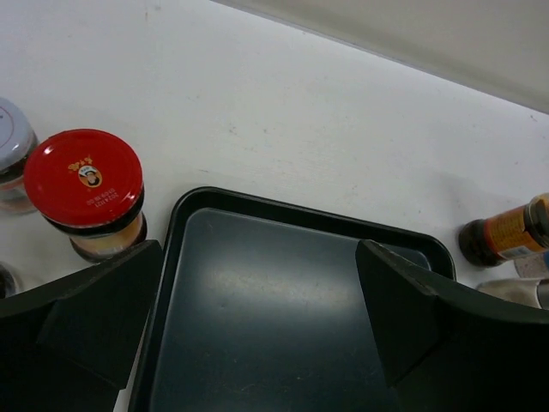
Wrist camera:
What distance separates the point at 202,211 from the red-lidded jar near 83,178? Reply in plain English.
Roughly 16.3cm in a straight line.
Is the red-lidded jar near 83,178 nearer the camera than the point at 325,335 is? Write 1 for yes and 0 for no.
1
Which lies at a shorter distance from the camera: the point at 58,88 or the point at 213,63? Reply in plain English.
The point at 58,88 is closer to the camera.
Taking 85cm as the threshold, is the point at 302,156 beyond it from the camera? Write 1 for yes and 0 for no.
0
How far is the point at 497,184 from me, looking through this camera? Reply in plain English.
52.6cm or so.
closer one? the point at 491,78 / the point at 202,211
Reply in plain English.
The point at 202,211 is closer to the camera.
How far is it from the point at 58,88 over to the point at 325,335? Reply in plain English.
About 39.0cm apart.
How long would a straight line from the point at 302,156 to the point at 497,184 be? Reply in plain English.
My estimate is 33.8cm.
